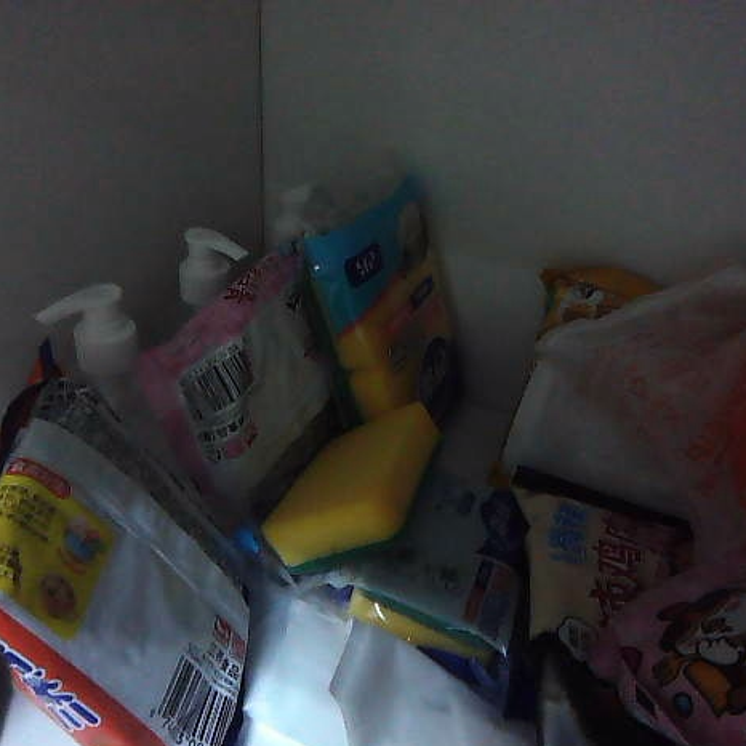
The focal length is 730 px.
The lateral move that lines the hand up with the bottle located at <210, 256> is 72 mm left.
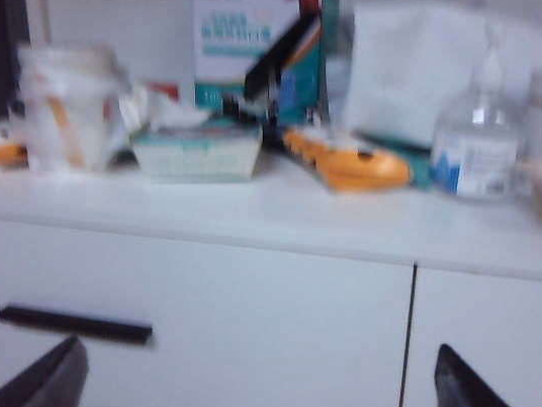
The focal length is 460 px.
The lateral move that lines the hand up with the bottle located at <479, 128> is 165 mm right.
